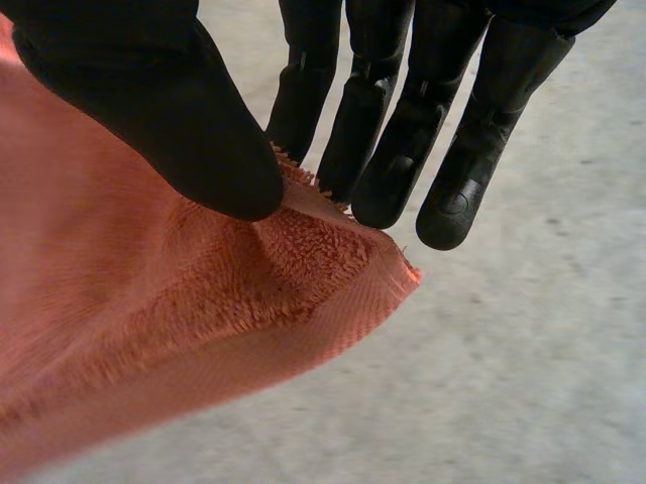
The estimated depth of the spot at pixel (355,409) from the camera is 46.8 centimeters.
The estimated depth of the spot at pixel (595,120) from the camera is 46.9 centimeters.
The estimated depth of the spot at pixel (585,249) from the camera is 45.8 centimeters.
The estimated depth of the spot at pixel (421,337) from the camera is 46.8 centimeters.
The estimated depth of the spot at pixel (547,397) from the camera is 45.0 centimeters.
